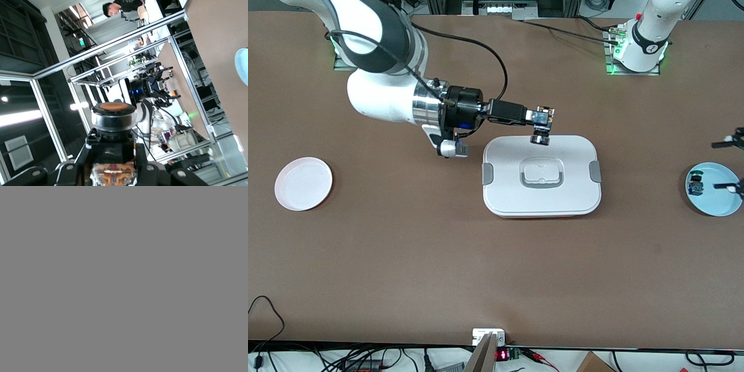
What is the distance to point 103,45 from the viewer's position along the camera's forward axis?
1221 mm

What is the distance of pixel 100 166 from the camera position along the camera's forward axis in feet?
0.453

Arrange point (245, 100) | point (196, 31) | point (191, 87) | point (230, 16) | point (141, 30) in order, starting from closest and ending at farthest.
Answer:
point (230, 16)
point (245, 100)
point (196, 31)
point (141, 30)
point (191, 87)

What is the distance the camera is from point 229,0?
700mm

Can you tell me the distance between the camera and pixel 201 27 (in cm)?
102.3

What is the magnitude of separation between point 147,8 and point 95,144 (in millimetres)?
2457

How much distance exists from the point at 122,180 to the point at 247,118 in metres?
1.021

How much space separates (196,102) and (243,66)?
1082 mm

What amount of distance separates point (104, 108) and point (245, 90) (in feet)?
3.001

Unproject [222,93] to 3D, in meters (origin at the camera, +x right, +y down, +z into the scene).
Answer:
(0.615, 0.006, 1.102)

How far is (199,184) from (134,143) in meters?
0.060

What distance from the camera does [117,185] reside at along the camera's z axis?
14.0 cm

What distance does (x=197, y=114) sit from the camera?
1909 millimetres

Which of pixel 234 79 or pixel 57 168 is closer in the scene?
pixel 57 168

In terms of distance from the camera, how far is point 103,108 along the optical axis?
143 millimetres

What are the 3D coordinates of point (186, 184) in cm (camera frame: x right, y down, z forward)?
(3.5, 5.1, 10.0)

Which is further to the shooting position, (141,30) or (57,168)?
(141,30)

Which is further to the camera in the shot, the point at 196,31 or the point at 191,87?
the point at 191,87

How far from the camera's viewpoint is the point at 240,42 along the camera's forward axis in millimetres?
740

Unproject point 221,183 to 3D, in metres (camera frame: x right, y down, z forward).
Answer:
(0.646, 0.602, 1.179)

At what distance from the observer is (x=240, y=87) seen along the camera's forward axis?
872mm

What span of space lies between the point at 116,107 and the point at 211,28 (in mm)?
971

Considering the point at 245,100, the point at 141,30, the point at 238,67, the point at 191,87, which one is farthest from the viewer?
the point at 191,87
